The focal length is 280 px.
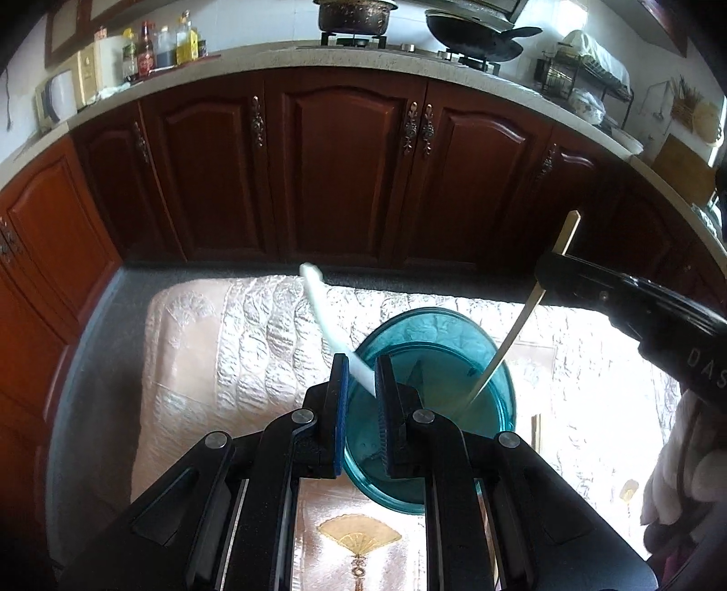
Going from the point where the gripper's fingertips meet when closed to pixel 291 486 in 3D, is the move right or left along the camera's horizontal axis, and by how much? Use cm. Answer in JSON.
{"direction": "left", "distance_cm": 1.7}

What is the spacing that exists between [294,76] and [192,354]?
2.096 ft

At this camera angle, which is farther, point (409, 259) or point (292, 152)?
point (409, 259)

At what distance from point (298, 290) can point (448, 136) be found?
618 millimetres

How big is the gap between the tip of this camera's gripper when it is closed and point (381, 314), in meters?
0.15

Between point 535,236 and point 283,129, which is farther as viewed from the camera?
point 535,236

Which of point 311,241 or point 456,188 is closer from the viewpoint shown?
point 456,188

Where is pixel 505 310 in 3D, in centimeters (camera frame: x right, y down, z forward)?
(16.8, 1.4, 29.3)

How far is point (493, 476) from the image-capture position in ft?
0.20

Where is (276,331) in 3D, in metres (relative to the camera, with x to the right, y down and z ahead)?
(-0.082, 0.033, 0.265)

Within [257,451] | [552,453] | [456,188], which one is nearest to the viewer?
[257,451]

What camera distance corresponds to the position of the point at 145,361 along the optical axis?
0.857 ft

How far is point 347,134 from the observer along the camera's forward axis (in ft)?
2.08

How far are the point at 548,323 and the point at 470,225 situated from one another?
642 millimetres

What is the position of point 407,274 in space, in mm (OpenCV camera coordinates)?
(179, -86, 1039)

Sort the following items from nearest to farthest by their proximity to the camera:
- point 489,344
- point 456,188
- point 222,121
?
point 489,344
point 222,121
point 456,188

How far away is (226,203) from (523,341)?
33.85 inches

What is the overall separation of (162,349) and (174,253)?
87.4cm

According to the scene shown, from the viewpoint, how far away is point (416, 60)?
45.9 cm

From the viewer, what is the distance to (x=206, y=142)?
0.61m

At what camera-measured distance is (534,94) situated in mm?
485

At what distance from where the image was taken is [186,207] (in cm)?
76.7

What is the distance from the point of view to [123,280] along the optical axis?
3.118 ft

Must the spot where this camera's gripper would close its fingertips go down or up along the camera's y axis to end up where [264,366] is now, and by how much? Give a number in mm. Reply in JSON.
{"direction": "down", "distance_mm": 32}

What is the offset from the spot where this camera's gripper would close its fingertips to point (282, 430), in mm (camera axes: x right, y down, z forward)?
(-22, 4, -58)

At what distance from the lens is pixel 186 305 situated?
267 millimetres

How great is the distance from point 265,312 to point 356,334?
0.09 meters
